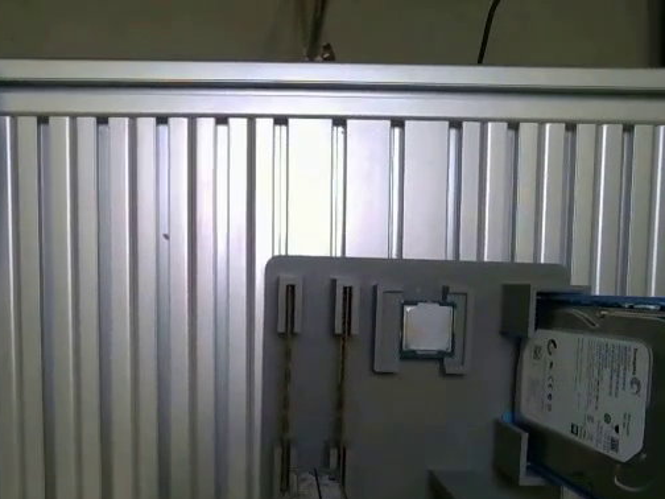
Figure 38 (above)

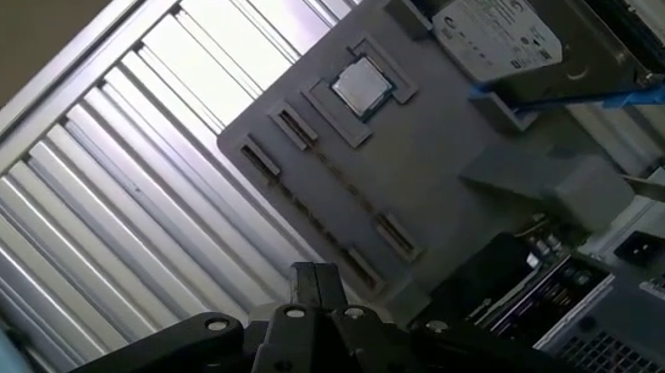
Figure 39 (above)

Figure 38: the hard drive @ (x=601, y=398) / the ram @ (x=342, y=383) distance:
5.8 in
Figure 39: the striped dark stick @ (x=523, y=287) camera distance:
11.3 in
